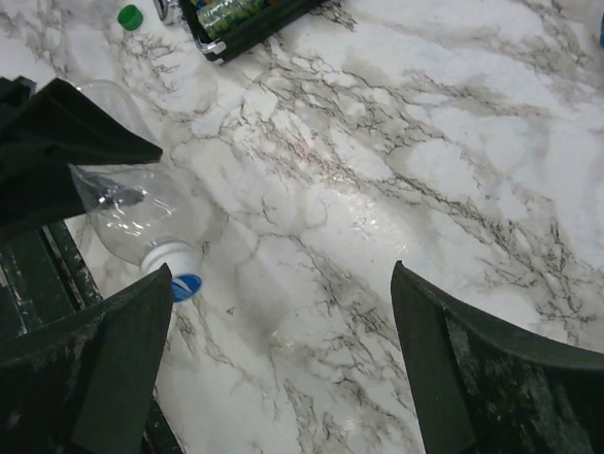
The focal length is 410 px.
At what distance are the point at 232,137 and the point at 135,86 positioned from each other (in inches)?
6.34

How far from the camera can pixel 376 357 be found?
1.068ft

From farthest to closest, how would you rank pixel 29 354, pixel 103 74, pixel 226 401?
1. pixel 103 74
2. pixel 226 401
3. pixel 29 354

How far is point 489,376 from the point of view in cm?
7.6

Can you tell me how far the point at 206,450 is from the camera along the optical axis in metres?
0.348

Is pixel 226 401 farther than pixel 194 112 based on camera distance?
No

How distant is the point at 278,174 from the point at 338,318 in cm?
14.7

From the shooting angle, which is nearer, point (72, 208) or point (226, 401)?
point (72, 208)

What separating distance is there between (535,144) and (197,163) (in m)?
0.316

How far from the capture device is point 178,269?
222 mm

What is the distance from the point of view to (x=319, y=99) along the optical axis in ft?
1.313

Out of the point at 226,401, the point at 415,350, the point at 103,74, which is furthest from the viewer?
the point at 103,74

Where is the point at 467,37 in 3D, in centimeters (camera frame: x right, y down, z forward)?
(15.2, -17.4, 37.0)

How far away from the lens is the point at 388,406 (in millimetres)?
314

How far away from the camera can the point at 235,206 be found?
39.8 centimetres

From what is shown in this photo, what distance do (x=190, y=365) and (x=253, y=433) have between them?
84 millimetres

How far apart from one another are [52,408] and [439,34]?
41.1 centimetres

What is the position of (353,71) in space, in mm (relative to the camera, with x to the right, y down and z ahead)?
(50, -152, 396)

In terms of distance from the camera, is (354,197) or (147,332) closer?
(147,332)

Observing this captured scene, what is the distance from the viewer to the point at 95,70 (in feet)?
1.670

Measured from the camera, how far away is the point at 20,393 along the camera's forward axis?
0.223 ft

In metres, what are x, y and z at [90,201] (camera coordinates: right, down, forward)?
(-0.131, -0.016, 0.247)

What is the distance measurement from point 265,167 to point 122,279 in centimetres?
19.0
